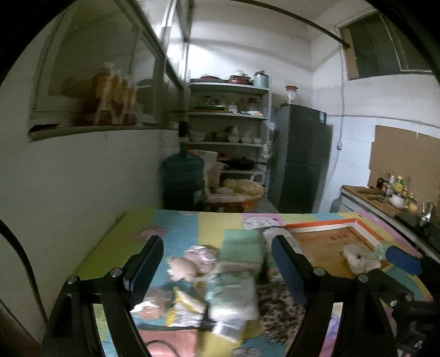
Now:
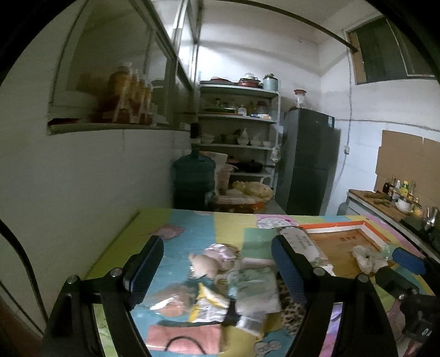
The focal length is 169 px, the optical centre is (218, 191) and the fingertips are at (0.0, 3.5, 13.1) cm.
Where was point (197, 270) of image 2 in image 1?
[175, 273]
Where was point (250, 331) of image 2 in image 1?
[227, 337]
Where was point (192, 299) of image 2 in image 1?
[168, 303]
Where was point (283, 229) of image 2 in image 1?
[266, 229]
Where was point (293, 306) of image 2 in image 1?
[272, 313]
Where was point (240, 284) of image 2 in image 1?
[216, 289]
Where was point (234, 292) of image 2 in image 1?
[211, 297]
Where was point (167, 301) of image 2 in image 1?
[143, 305]
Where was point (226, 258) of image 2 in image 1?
[206, 260]
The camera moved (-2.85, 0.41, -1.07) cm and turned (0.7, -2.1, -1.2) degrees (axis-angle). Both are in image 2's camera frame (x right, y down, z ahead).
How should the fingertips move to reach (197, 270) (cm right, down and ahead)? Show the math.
Same point in image 1: (175, 273)
Lens distortion: too large to triangulate
Estimated depth ≈ 25.4 cm
Right of the camera ≈ -3.5 cm
Down from the camera ≈ 12.8 cm
Offset = (right, down, depth) − fingertips = (-3.5, 12.8, 25.4) − (0.0, 3.5, 13.1) = (-3.5, 9.3, 12.3) cm
Would the fingertips close on that exact spot? no
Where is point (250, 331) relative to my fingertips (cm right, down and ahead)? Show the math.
Same point in image 1: (227, 337)
Lens distortion: too large to triangulate
Estimated depth ≈ 16.0 cm
Right of the camera ≈ 4.1 cm
Down from the camera ≈ 18.0 cm
Offset = (right, down, depth) − fingertips = (4.1, 18.0, 16.0) − (0.0, 3.5, 13.1) = (4.1, 14.5, 2.9) cm
Would the fingertips close on that exact spot? no
